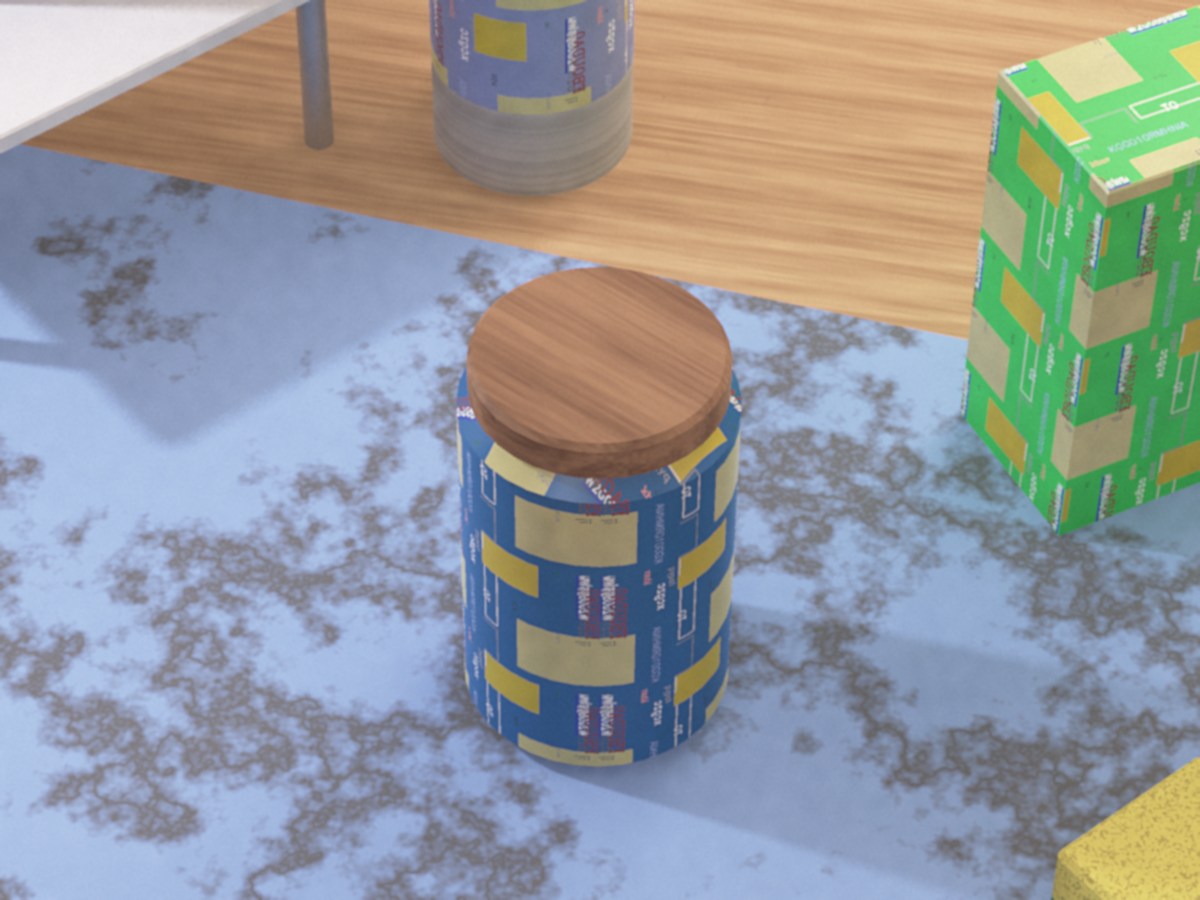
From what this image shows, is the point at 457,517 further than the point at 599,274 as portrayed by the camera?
Yes

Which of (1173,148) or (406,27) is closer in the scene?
(1173,148)

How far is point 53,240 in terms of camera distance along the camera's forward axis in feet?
4.344

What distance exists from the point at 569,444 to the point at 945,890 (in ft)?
0.641

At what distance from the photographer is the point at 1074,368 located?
117.0cm

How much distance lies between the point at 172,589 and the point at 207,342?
0.391 feet

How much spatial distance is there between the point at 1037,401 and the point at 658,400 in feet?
0.639

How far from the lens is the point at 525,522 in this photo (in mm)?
1071

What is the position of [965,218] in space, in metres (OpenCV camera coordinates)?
(0.136, -0.086, 1.336)

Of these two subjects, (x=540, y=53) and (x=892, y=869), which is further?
(x=540, y=53)

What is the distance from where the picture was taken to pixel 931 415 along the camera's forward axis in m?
1.264

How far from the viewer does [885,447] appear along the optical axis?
49.31 inches

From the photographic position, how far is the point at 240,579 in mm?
1207

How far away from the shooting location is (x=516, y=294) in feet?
3.575

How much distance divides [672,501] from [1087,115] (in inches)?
7.63

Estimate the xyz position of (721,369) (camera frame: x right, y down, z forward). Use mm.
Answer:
(36, -24, 1067)

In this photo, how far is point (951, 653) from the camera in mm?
1186
